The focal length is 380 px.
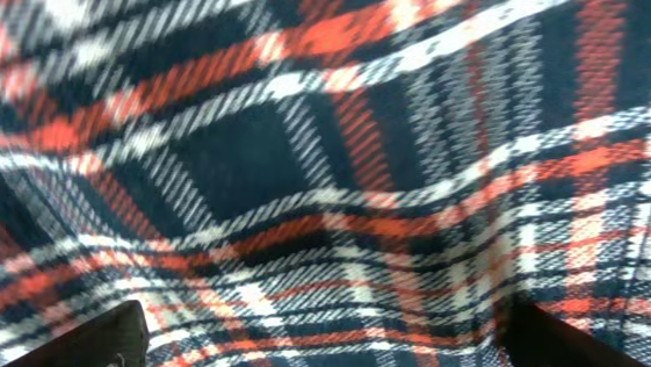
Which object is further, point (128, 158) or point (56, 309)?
point (56, 309)

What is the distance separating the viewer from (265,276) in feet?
0.294

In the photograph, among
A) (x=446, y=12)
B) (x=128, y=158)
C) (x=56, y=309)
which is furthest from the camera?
(x=56, y=309)

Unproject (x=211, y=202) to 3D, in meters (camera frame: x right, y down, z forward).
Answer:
(-0.023, 0.004, 0.079)

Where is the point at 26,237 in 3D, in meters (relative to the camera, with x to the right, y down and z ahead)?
(-0.071, 0.013, 0.090)

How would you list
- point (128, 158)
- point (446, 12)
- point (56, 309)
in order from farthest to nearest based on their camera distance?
point (56, 309)
point (128, 158)
point (446, 12)

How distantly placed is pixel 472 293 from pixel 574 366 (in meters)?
0.023

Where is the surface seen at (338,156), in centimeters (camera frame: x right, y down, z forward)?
(0.2, -0.5, 6.9)

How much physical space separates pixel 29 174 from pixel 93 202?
0.52 inches

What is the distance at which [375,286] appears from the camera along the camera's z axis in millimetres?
87

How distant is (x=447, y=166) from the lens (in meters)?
0.068

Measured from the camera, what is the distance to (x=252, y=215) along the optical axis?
0.079 meters

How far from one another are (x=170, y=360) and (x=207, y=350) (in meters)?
0.015

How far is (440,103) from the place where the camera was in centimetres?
6.2

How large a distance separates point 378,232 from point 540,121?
1.43 inches

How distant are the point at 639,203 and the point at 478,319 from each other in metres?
0.043

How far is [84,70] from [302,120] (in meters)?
0.038

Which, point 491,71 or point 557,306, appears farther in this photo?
point 557,306

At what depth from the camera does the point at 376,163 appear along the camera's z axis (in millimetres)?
69

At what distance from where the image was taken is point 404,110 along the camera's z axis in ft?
0.207

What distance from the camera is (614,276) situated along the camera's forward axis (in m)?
0.079

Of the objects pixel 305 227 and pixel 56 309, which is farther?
pixel 56 309

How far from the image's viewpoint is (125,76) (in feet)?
0.213
